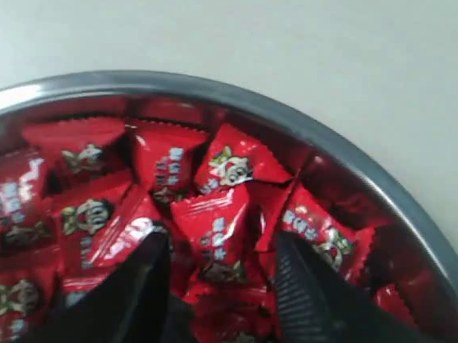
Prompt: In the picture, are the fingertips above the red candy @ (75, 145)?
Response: No.

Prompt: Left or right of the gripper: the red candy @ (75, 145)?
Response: Left.

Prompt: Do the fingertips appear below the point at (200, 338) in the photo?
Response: No.

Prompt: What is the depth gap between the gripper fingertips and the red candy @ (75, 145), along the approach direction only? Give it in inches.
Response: 0.7 inches.

